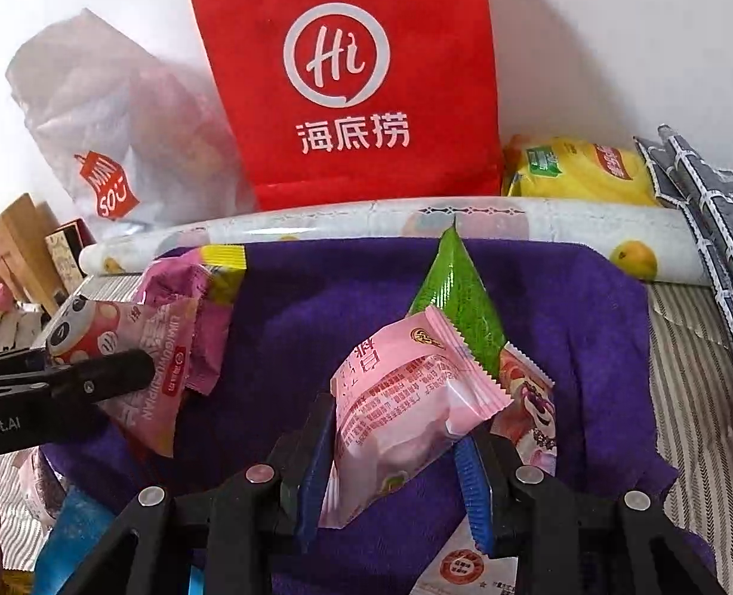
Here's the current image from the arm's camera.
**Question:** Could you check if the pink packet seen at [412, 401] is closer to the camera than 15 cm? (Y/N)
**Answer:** Y

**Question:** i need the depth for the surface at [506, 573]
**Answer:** 9 cm

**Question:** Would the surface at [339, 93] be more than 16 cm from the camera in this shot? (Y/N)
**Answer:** Y

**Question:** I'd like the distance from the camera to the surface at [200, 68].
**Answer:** 36 cm

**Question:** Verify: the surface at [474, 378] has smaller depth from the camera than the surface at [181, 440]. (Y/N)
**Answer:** Y

